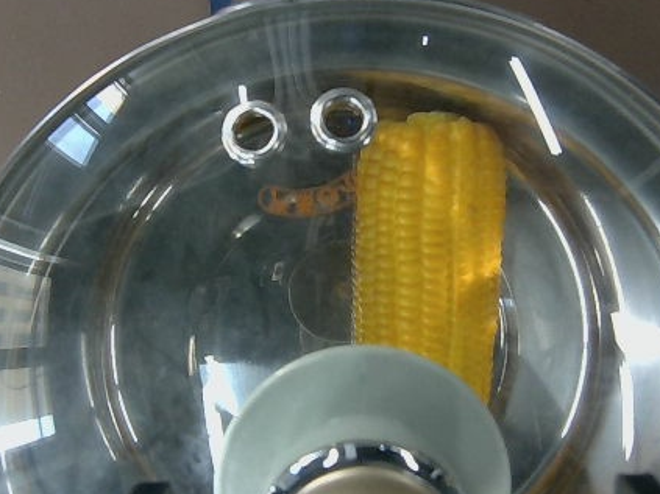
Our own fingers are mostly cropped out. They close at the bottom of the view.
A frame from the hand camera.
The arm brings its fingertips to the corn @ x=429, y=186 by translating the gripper 1.7 cm right, 6.5 cm up and 7.1 cm forward.
